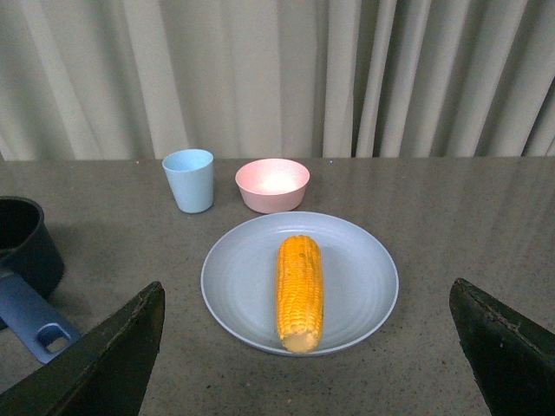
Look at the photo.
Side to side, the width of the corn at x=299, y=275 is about 4.6 cm.
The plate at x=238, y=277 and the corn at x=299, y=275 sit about 10.2 cm from each other.
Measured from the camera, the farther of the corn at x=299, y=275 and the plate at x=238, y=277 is the plate.
